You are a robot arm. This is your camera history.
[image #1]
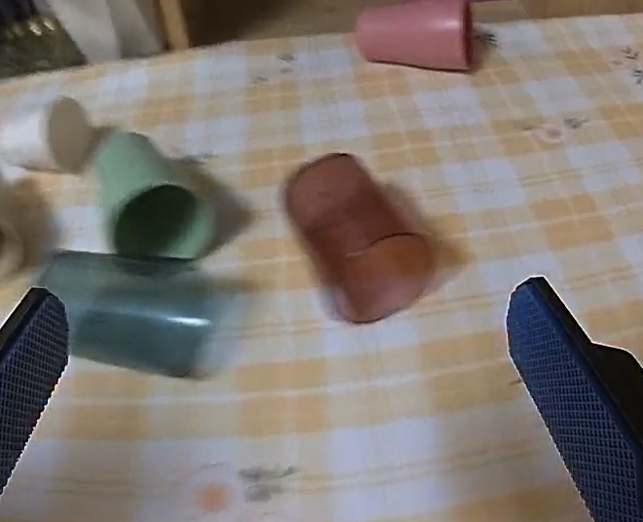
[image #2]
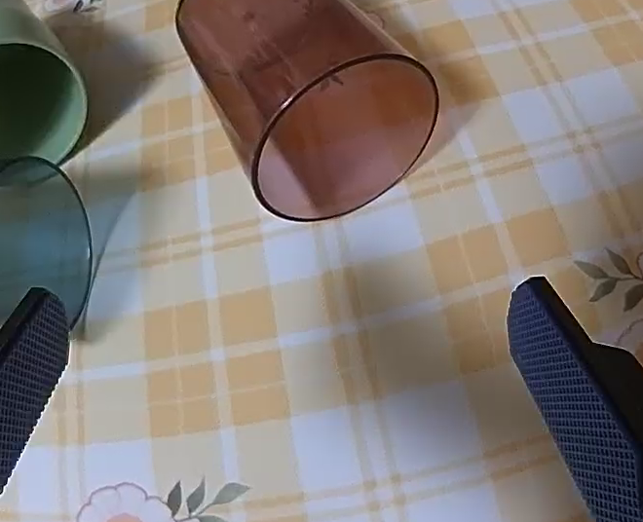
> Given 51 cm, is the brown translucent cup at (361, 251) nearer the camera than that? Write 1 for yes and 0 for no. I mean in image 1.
1
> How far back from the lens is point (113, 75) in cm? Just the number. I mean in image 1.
60.3
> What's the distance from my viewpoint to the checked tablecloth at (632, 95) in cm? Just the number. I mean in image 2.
22.0
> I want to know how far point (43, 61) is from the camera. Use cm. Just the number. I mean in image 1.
70.5
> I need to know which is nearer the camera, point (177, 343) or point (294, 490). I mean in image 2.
point (294, 490)
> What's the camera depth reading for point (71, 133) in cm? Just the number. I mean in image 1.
48.1
